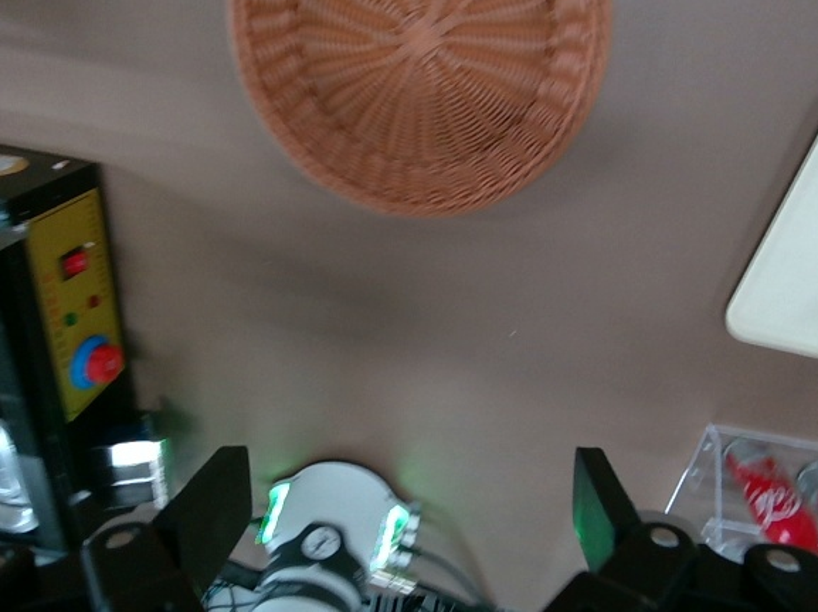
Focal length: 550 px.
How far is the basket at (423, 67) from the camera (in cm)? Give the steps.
Real span: about 28.9 cm
Edges: (241, 73), (601, 73)
Apparent span = 601 - 241 = 360 px
Depth = focal length * real span / apparent span = 550 * 28.9 / 360 = 44.2 cm
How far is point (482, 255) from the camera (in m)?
0.567
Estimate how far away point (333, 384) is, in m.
0.665
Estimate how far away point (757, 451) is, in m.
0.633
